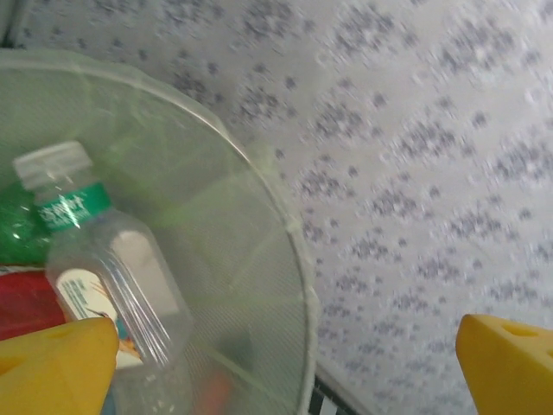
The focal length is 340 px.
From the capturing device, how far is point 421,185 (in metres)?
0.354

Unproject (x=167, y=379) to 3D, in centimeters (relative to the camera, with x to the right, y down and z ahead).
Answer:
(-8.8, 13.2, 26.0)

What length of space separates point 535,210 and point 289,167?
25.5cm

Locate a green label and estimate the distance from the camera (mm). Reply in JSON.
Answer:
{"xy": [75, 207], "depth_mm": 211}

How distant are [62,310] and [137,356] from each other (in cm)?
5.8

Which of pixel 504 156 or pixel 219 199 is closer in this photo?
pixel 219 199

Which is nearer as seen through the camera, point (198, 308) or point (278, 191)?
point (278, 191)

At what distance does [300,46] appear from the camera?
305 millimetres

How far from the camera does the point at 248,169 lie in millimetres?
243

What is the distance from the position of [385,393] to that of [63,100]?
0.768m

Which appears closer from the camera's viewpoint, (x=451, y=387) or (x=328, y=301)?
(x=328, y=301)

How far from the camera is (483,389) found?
8.3 cm

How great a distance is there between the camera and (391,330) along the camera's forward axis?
0.548 metres

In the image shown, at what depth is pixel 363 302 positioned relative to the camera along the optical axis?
1.728ft

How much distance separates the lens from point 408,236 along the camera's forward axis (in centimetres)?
40.6

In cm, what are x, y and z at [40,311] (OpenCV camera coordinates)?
(-15.5, 6.7, 21.6)

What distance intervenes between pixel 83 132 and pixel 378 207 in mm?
303

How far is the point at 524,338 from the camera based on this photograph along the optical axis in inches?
2.89
